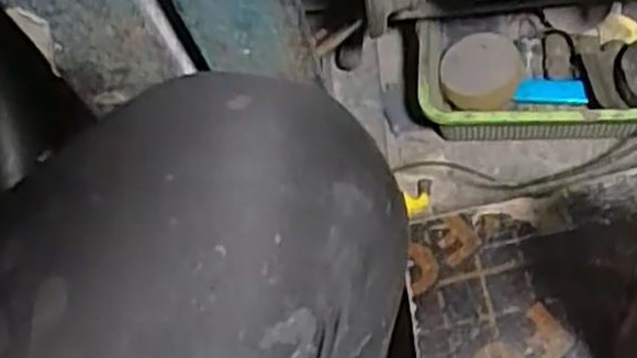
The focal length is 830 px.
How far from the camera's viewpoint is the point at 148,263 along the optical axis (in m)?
0.280

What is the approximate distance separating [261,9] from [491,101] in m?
0.533

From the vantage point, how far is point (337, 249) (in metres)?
0.293

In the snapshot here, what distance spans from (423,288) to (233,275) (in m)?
0.337

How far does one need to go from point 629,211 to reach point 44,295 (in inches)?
16.92

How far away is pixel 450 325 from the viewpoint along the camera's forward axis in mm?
576

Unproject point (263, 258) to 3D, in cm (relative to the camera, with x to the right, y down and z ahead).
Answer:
(-1.7, 2.6, 27.8)

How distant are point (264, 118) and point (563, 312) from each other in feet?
1.151

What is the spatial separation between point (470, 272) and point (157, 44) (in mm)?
332

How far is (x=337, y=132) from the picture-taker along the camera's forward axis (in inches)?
12.37

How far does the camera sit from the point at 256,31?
31.9cm

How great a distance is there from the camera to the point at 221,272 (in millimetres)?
278

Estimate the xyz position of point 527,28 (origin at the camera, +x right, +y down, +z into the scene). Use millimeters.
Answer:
(220, -159, 848)

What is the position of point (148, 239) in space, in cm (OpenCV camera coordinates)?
(-5.3, 1.9, 28.0)

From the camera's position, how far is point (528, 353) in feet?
1.819

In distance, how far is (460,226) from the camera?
1.978ft

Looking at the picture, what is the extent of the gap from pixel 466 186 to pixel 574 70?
16.1 centimetres

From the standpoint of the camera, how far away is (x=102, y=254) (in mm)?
285
